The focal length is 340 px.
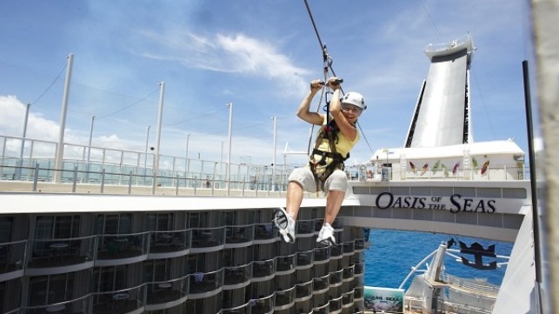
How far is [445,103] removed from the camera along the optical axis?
1646 inches

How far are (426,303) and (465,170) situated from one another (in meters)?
14.7

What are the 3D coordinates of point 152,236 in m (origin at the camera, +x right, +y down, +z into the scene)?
(-6.31, 3.93, 16.84)

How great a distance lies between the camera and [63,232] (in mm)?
13711

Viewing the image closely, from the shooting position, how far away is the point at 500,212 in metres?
22.1

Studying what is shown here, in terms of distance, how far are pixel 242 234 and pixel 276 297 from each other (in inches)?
204

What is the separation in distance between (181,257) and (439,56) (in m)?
43.5

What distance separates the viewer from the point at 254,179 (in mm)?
21938

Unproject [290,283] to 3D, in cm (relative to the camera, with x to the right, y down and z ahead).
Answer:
(78, 870, 2339)

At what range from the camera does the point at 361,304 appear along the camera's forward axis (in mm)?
29625

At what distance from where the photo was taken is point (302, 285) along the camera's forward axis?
23438 mm

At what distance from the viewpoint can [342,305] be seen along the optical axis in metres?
27.6

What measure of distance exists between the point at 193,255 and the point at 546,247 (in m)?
19.3

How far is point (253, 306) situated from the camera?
67.8ft

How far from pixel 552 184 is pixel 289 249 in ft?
80.6

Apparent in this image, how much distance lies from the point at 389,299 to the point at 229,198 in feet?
67.3

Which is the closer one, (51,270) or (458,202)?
(51,270)

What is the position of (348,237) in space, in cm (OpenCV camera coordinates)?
(594, 699, 2931)

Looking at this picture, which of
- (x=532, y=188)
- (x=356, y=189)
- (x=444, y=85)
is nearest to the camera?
(x=532, y=188)

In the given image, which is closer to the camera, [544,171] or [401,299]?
[544,171]

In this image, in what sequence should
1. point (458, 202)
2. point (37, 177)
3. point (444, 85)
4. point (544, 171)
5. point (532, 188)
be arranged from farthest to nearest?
point (444, 85), point (458, 202), point (37, 177), point (532, 188), point (544, 171)

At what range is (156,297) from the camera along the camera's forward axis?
15758mm

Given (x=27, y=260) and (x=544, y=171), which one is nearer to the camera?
(x=544, y=171)
